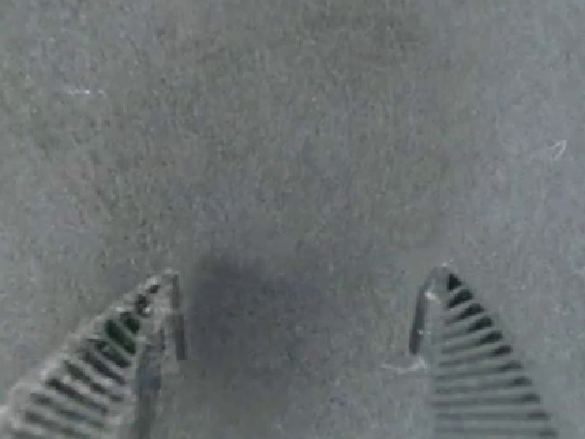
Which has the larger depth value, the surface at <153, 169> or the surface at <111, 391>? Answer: surface at <153, 169>
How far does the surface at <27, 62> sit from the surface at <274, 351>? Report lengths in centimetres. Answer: 8.3
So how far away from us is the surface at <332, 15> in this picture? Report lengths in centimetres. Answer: 13.5
